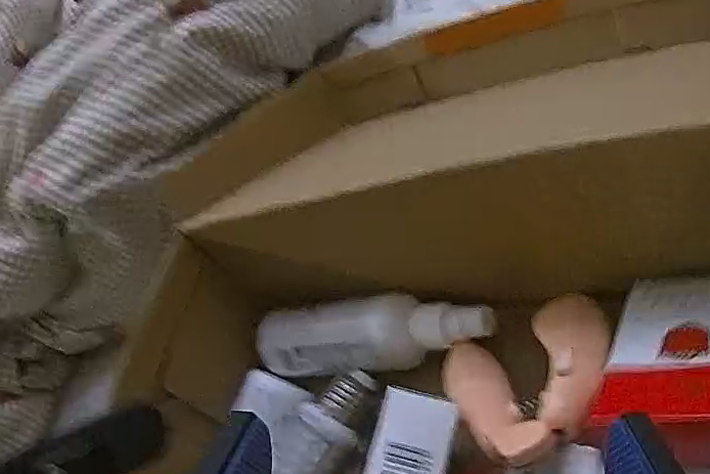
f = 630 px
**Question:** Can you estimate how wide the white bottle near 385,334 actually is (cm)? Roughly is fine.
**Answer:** 4 cm

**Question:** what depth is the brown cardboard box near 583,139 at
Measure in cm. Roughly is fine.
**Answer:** 21 cm

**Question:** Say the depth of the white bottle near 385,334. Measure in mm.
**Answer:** 300 mm

